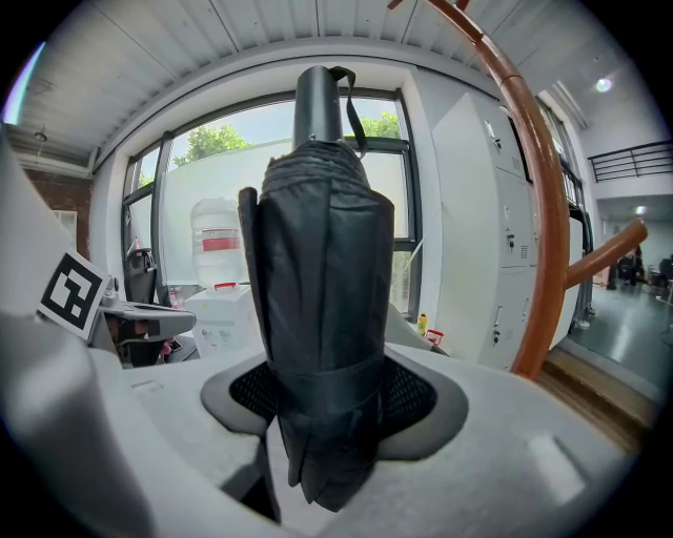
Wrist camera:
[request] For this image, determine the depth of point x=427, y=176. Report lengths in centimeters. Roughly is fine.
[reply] Point x=427, y=176 lies at roughly 96 cm from the camera.
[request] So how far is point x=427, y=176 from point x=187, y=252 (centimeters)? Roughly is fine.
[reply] Going straight from point x=427, y=176 to point x=187, y=252 covers 215 cm.
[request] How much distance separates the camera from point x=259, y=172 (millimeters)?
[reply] Point x=259, y=172 appears at a camera distance of 1149 mm.
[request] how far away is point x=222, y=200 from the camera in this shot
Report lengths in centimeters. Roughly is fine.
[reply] The z-distance from the camera to point x=222, y=200 is 66 cm.
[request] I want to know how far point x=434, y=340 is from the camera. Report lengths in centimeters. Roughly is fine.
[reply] Relative to the camera, point x=434, y=340 sits at a depth of 87 cm.
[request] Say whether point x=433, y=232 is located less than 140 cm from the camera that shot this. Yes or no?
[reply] Yes.
